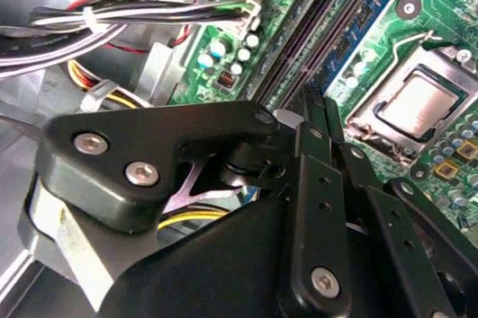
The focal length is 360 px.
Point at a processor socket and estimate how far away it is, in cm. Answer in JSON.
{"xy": [425, 92], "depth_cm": 18.8}
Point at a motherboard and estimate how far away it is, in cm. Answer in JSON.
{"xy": [428, 24], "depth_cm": 17.4}
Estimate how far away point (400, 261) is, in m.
0.079
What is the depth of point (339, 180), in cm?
10.0
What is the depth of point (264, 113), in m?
0.124
